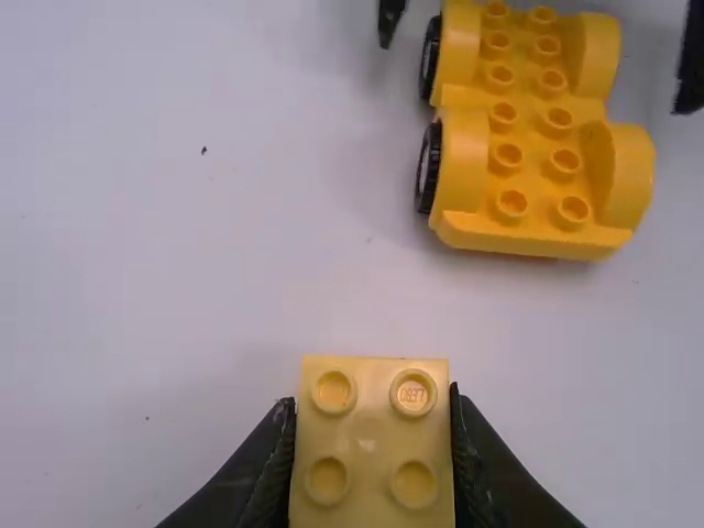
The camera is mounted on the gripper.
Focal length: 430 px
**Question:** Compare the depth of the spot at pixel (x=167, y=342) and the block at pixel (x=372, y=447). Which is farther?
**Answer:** the spot at pixel (x=167, y=342)

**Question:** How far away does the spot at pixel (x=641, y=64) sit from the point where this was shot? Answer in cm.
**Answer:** 17.3 cm

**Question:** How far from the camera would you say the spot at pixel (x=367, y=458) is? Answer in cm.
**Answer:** 8.4 cm

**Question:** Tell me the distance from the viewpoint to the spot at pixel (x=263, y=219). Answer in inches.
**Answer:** 5.2 in

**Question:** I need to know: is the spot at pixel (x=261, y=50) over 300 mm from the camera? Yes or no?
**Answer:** no

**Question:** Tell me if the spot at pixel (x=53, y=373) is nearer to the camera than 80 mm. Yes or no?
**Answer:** no

